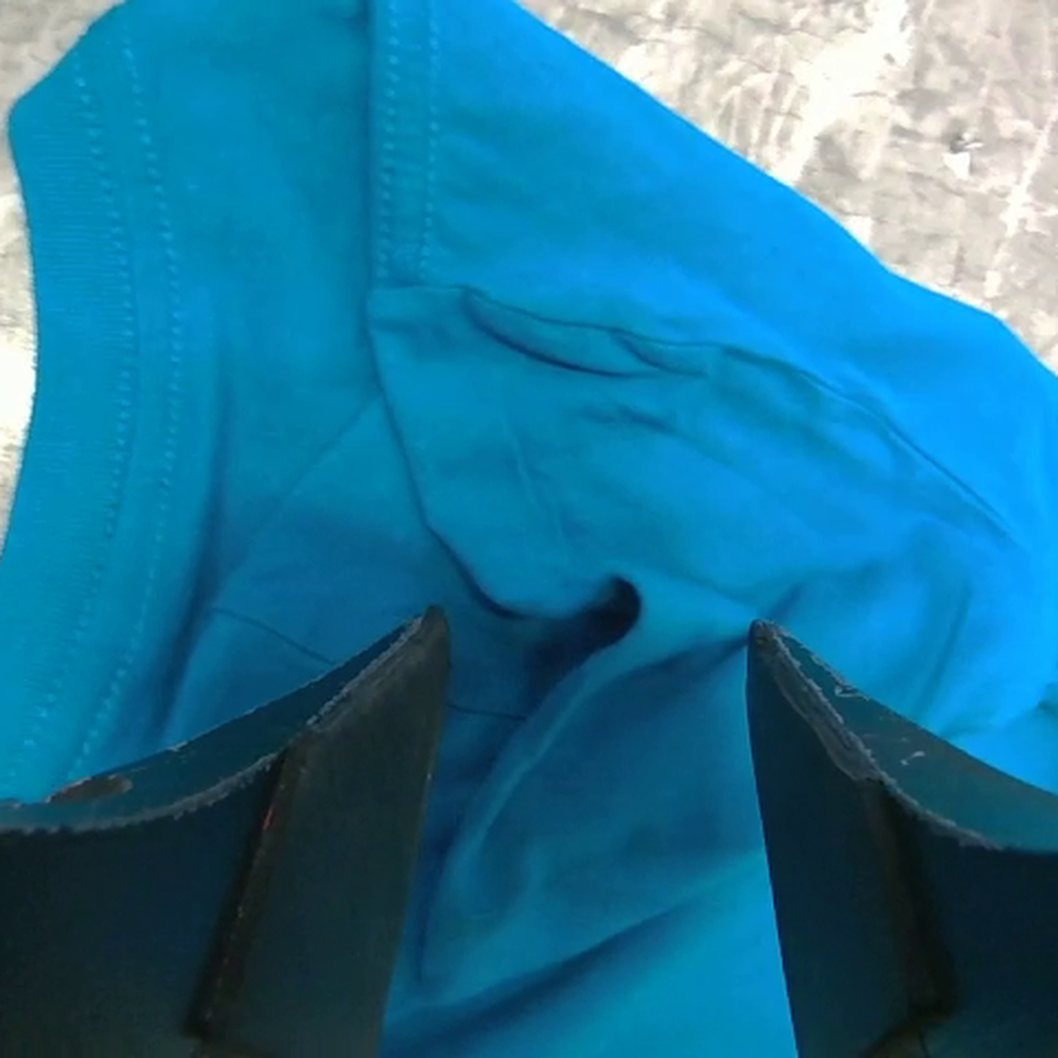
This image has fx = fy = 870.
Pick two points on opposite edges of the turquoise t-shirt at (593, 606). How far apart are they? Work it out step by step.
True span ≈ 17.9 cm
Opposite edges: (399, 969), (809, 206)
Span in pixels = √((809 − 399)² + (969 − 206)²) = 866 px
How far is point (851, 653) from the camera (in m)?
0.21
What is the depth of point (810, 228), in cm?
19.6
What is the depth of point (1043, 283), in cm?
26.7
